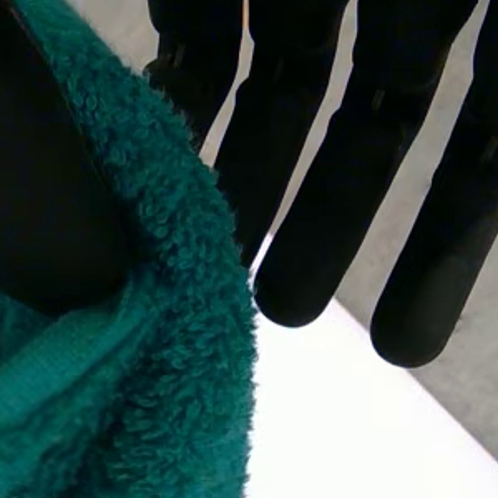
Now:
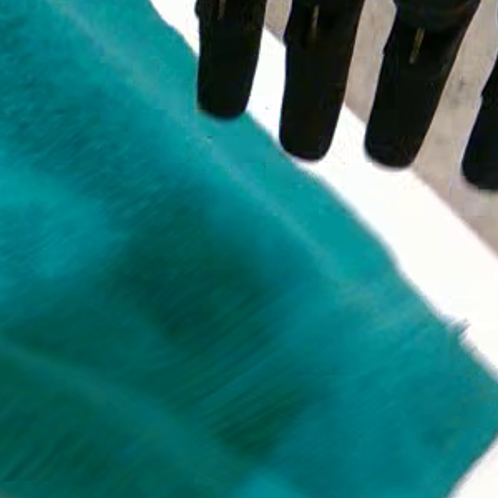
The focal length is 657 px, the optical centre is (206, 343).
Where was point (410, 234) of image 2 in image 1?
[420, 457]
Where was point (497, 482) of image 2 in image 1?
out of view
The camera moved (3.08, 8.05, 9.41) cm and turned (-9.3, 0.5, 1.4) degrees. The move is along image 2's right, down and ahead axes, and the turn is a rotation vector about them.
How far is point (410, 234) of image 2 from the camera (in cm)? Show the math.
Same point in image 1: (420, 457)
Lens distortion: small
With the camera's turn undone = (420, 457) rotated by (9.3, -0.5, -1.4) degrees = (412, 344)
Parallax in y = 344 − 234 = 110 px
Pixels from centre = 344 − 343 = 1 px
Depth = (focal length × move down − pixels from centre × move ahead) ÷ parallax = (657 × 8.05 − 1 × 9.41) ÷ 110 = (5288.85 − 9.41) ÷ 110 = 5279.44 ÷ 110 = 48.0 cm
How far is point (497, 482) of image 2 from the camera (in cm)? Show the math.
Same point in image 1: out of view, so can't triangulate
Depth ≈ 31.1 cm
